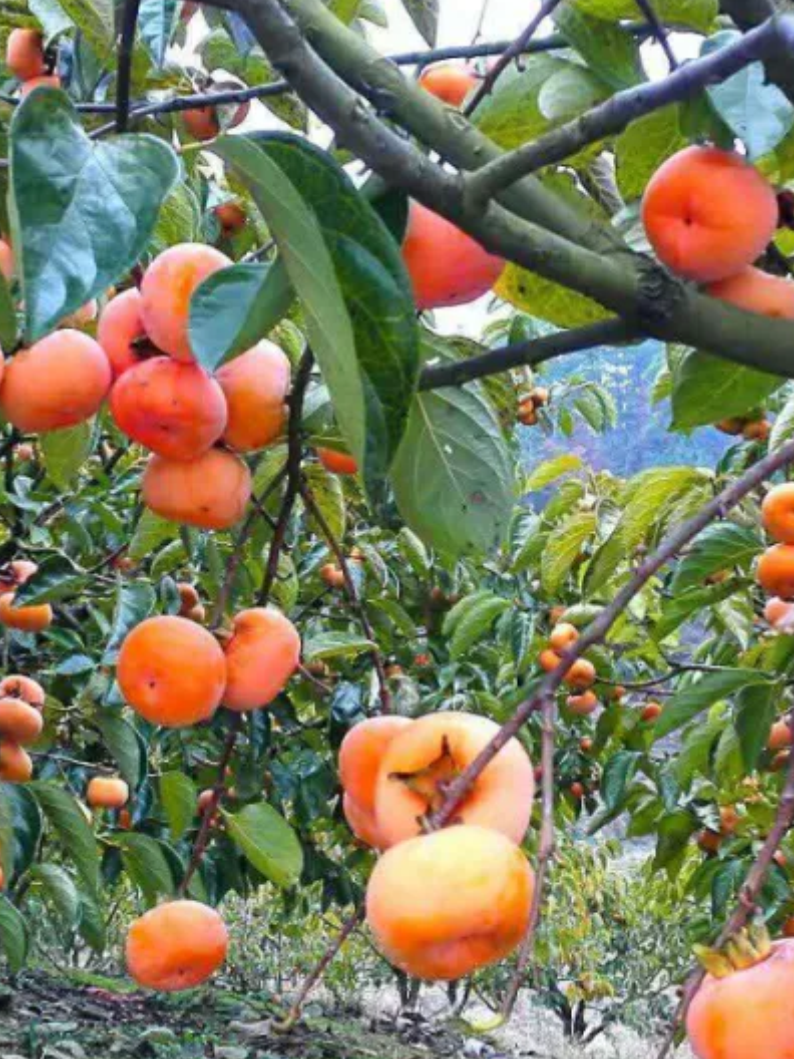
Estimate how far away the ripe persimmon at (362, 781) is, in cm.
102.7
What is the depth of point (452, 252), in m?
1.20
